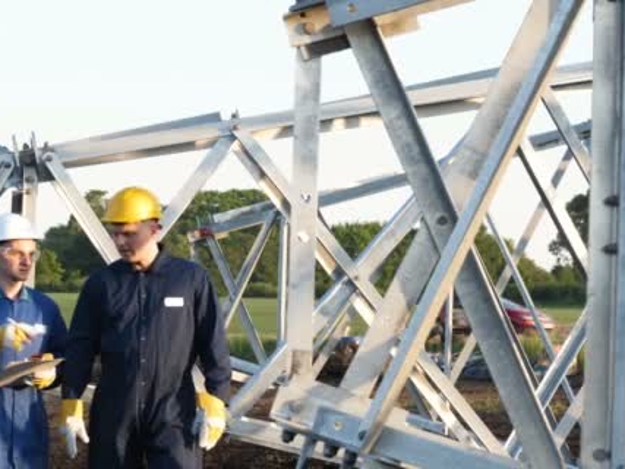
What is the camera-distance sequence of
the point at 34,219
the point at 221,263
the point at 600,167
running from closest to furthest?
the point at 600,167
the point at 34,219
the point at 221,263

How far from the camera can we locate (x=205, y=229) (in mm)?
10577

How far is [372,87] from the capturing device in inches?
142

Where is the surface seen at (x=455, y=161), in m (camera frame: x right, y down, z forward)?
(0.40, -0.20, 3.64)

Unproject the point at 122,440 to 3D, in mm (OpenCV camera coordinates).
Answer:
(-782, 845, 5303)

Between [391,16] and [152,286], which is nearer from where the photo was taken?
[391,16]

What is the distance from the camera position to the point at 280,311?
958 centimetres

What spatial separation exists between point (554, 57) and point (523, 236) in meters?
6.82

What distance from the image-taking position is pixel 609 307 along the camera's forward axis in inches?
126

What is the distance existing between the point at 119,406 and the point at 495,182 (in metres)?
2.48

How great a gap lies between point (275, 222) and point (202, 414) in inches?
188

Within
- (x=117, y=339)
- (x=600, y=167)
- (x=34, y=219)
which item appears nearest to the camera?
(x=600, y=167)

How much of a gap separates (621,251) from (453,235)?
0.42 m

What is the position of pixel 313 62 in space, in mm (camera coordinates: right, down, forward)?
(4, -507, 3821)

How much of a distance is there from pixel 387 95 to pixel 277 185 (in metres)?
4.97

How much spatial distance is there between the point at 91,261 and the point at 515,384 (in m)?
42.3

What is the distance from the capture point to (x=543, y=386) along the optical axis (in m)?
7.27

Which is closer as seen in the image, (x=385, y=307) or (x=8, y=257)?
(x=385, y=307)

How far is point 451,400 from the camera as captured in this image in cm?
629

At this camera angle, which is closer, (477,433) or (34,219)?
(477,433)

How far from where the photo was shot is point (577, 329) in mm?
6833

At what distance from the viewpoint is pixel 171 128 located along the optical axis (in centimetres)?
853

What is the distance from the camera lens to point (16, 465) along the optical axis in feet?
18.0
